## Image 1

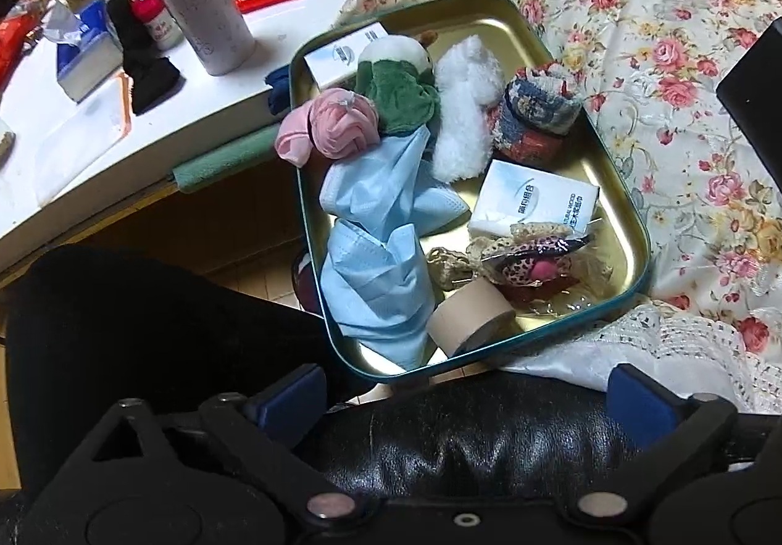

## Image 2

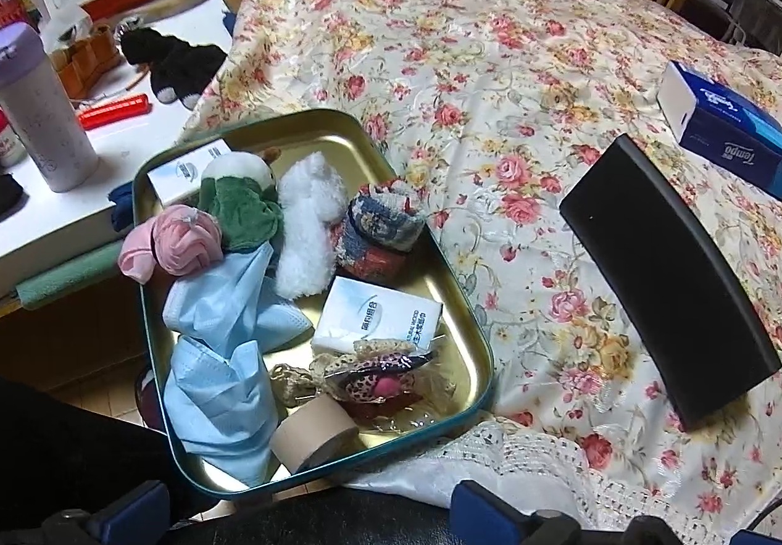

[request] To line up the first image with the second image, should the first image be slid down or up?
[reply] down
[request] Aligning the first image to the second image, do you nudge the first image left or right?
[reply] left
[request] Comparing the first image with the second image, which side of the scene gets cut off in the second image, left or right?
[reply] left
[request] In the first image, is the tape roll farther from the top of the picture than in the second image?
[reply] no
